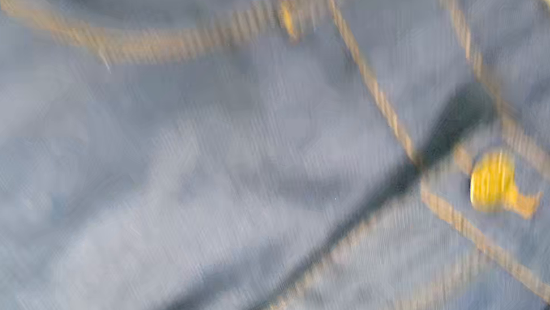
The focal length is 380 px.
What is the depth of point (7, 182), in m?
0.21
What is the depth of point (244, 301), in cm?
19.9
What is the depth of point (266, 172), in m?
0.18
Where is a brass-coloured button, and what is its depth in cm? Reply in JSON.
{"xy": [489, 181], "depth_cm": 16.9}
